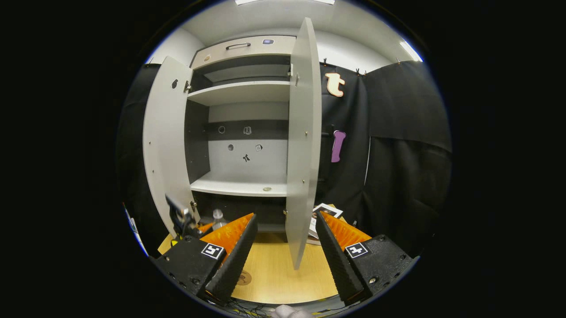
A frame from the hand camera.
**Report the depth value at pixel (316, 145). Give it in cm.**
20.3 cm.

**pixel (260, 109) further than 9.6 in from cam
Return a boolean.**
True

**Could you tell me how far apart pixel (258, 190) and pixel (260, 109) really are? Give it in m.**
0.444 m.

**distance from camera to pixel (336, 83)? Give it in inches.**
32.6 in.

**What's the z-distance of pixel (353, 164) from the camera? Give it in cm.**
101.9 cm.

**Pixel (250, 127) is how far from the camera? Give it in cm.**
63.3 cm.

